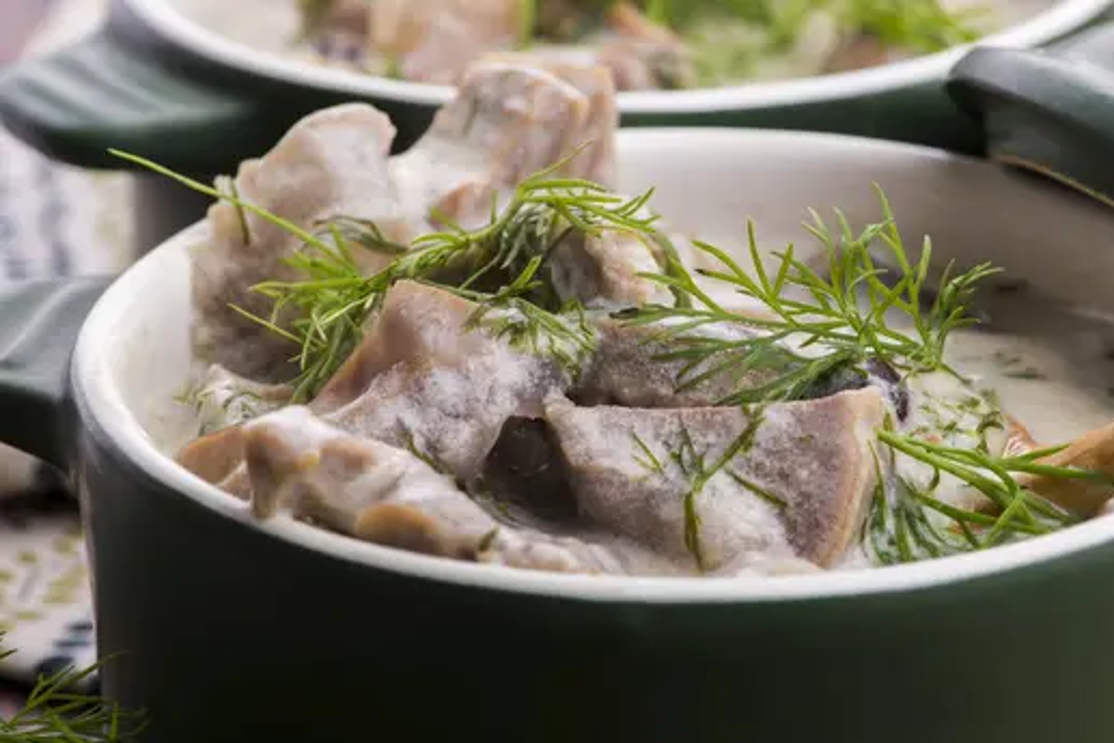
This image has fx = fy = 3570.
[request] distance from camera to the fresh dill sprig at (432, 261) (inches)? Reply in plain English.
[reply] That's 14.0 inches.
